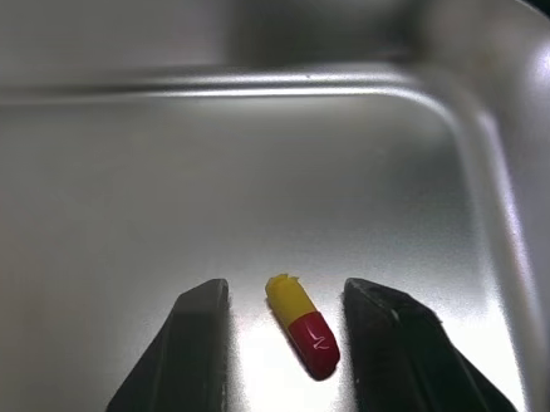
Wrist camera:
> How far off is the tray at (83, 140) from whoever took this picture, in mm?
131 millimetres
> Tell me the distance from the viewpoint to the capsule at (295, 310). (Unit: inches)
3.8 inches
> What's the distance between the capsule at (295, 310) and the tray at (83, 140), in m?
0.075 metres
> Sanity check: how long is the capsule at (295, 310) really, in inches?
0.9 inches
